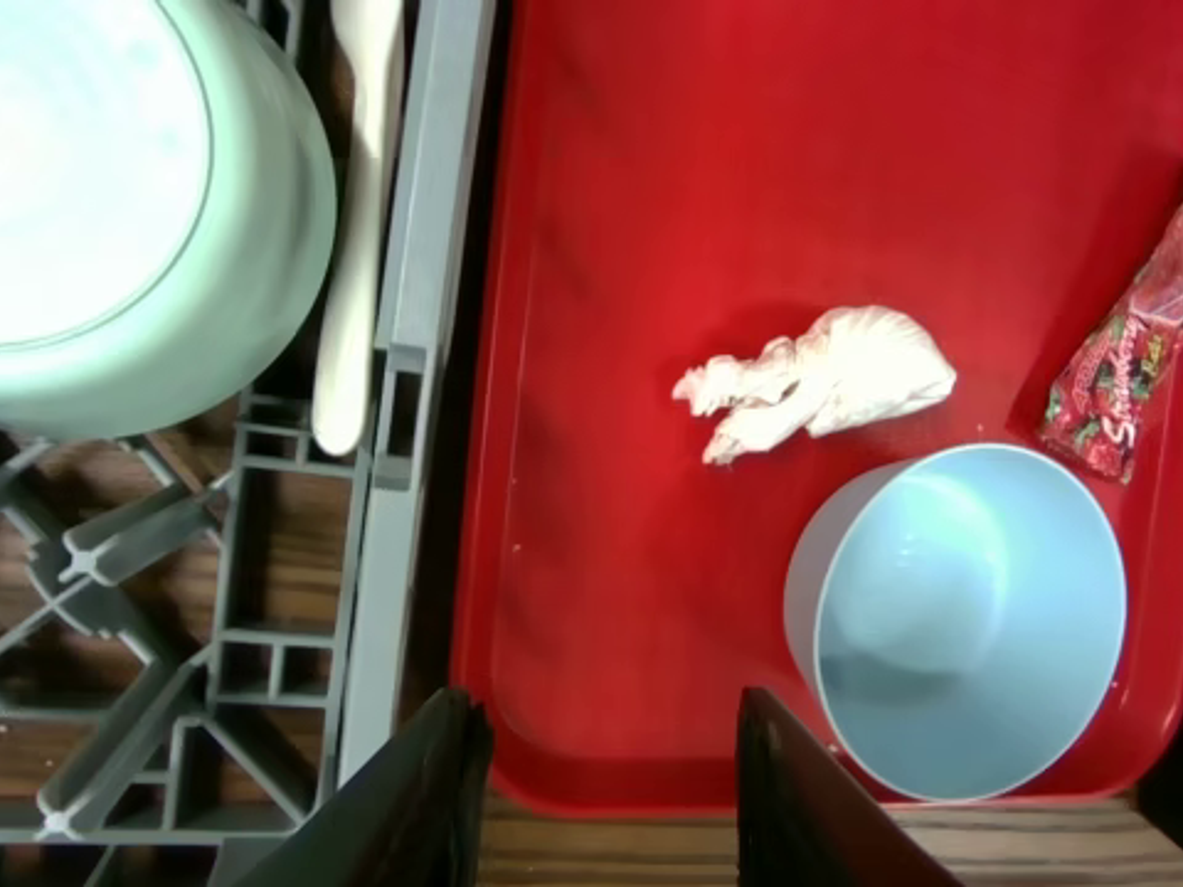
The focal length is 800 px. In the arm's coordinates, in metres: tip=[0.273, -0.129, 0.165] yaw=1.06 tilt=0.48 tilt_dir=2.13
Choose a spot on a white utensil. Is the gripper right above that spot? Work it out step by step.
White utensil: pixel (341, 407)
Going straight down, the gripper lands at: (484, 529)
Error right in the picture ≈ -0.040 m
Error up in the picture ≈ 0.038 m
Picture right, in the arm's axes = (cos(yaw), sin(yaw)) = (cos(1.06), sin(1.06)) = (0.489, 0.872)
Picture up, in the arm's axes = (-sin(yaw), cos(yaw)) = (-0.872, 0.489)
Move = error right × picture right + error up × picture up = -0.040 × (0.489, 0.872) + 0.038 × (-0.872, 0.489) = (-0.053, -0.016) m
New position = tip + move = (0.273, -0.129) + (-0.053, -0.016) = (0.220, -0.145) m
Distance to move = √((-0.053)² + (-0.016)²) = 0.055 m
Lined up (within 0.02 m)? 0.055 ≥ 0.02, so no
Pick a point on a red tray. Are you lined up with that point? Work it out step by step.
Red tray: pixel (915, 156)
Going straight down, the gripper lands at: (484, 529)
Error right in the picture ≈ 0.157 m
Error up in the picture ≈ 0.133 m
Picture right, in the arm's axes = (cos(yaw), sin(yaw)) = (cos(1.06), sin(1.06)) = (0.489, 0.872)
Picture up, in the arm's axes = (-sin(yaw), cos(yaw)) = (-0.872, 0.489)
Move = error right × picture right + error up × picture up = 0.157 × (0.489, 0.872) + 0.133 × (-0.872, 0.489) = (-0.039, 0.202) m
New position = tip + move = (0.273, -0.129) + (-0.039, 0.202) = (0.234, 0.073) m
Distance to move = √((-0.039)² + 0.202²) = 0.206 m
Lined up (within 0.02 m)? 0.206 ≥ 0.02, so no
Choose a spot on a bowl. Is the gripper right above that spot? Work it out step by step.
Bowl: pixel (959, 575)
Going straight down, the gripper lands at: (484, 529)
Error right in the picture ≈ 0.183 m
Error up in the picture ≈ -0.024 m
Picture right, in the arm's axes = (cos(yaw), sin(yaw)) = (cos(1.06), sin(1.06)) = (0.489, 0.872)
Picture up, in the arm's axes = (-sin(yaw), cos(yaw)) = (-0.872, 0.489)
Move = error right × picture right + error up × picture up = 0.183 × (0.489, 0.872) + (-0.024) × (-0.872, 0.489) = (0.110, 0.148) m
New position = tip + move = (0.273, -0.129) + (0.110, 0.148) = (0.383, 0.019) m
Distance to move = √(0.110² + 0.148²) = 0.184 m
Lined up (within 0.02 m)? 0.184 ≥ 0.02, so no
